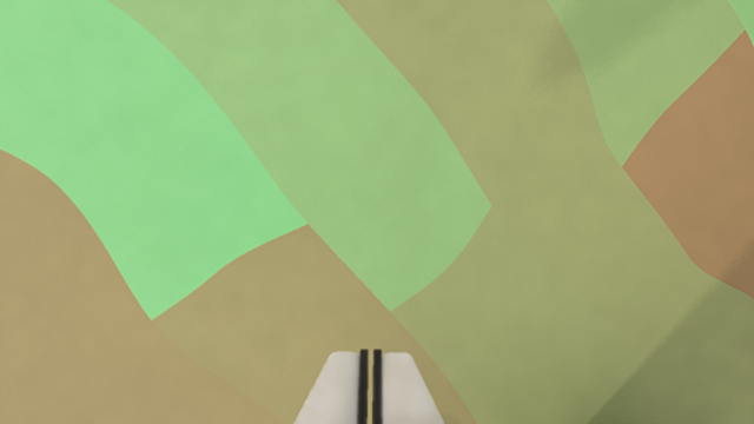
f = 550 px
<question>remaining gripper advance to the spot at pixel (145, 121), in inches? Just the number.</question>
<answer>1.9</answer>
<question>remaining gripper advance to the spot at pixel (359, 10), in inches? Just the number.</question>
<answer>2.7</answer>
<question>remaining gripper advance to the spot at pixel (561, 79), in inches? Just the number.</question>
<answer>3.1</answer>
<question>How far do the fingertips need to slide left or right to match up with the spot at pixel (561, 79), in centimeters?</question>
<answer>right by 5.7</answer>
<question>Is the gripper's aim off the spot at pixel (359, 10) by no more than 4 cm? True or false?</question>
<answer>false</answer>
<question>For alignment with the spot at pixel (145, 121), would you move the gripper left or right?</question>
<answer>left</answer>
